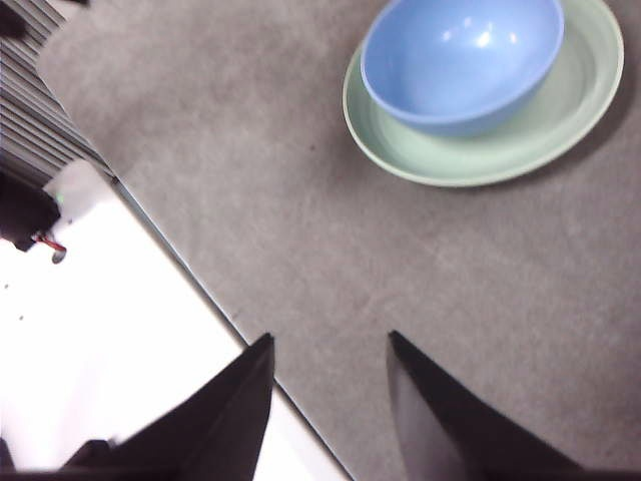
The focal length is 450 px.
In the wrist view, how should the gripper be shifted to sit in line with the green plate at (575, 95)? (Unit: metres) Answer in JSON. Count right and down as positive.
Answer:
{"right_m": 0.172, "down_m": -0.051}
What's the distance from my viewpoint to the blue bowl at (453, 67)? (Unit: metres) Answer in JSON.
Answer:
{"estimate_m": 0.367}
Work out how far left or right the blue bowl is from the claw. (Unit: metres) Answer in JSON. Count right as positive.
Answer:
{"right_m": 0.100}
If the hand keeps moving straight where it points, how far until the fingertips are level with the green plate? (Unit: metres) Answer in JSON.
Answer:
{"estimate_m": 0.228}
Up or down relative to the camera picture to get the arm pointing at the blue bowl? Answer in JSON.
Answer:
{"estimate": "up"}
